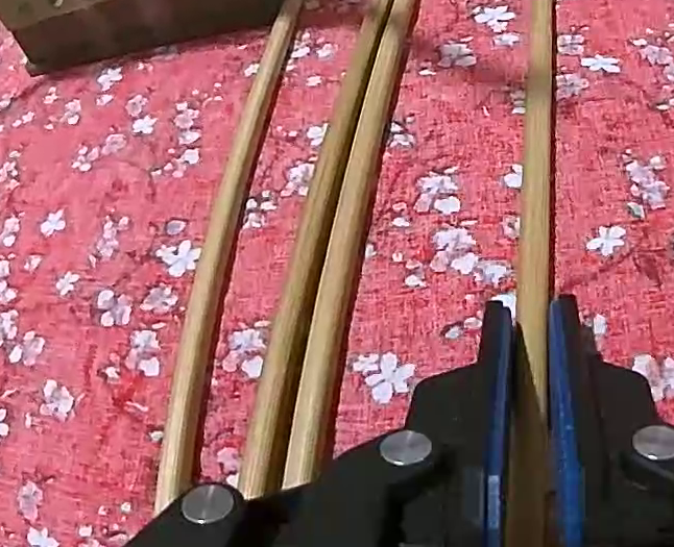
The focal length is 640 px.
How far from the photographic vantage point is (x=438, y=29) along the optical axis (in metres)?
0.19

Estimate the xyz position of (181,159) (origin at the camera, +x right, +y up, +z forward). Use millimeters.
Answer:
(-48, 32, 189)

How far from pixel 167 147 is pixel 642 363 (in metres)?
0.15

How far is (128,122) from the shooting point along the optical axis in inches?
8.22

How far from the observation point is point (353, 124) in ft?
0.56

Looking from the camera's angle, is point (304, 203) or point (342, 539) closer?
point (342, 539)

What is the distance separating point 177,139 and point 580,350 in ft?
0.46

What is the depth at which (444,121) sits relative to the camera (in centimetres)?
16.5

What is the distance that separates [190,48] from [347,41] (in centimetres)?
6.4

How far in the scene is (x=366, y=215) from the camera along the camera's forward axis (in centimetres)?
15.7

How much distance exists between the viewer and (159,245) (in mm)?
173

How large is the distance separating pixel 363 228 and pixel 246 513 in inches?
3.52

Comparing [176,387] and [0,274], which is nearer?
[176,387]

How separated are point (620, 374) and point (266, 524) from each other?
5.8cm

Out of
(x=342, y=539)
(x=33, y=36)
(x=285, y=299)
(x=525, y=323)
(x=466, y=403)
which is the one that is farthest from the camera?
(x=33, y=36)

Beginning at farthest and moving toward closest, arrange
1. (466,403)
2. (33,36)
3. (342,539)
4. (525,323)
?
(33,36) → (525,323) → (466,403) → (342,539)

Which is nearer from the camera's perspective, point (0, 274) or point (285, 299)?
point (285, 299)

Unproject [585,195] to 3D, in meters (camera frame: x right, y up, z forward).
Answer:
(0.057, 0.018, 0.140)

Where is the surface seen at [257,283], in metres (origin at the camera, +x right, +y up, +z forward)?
(-0.020, -0.003, 0.157)

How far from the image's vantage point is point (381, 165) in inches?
6.45

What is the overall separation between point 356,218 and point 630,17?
0.10 metres

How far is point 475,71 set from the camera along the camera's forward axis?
0.17 meters

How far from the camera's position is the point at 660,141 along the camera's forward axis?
0.14 meters
